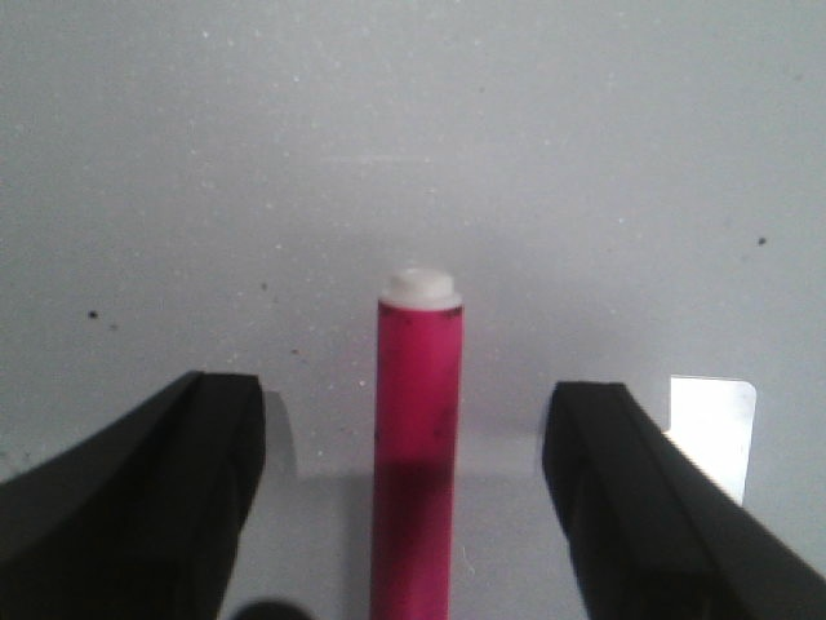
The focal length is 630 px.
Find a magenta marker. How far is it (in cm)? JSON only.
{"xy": [420, 306], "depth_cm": 11.9}
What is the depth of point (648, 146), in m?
0.128
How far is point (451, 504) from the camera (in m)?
0.129
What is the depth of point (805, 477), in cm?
13.6
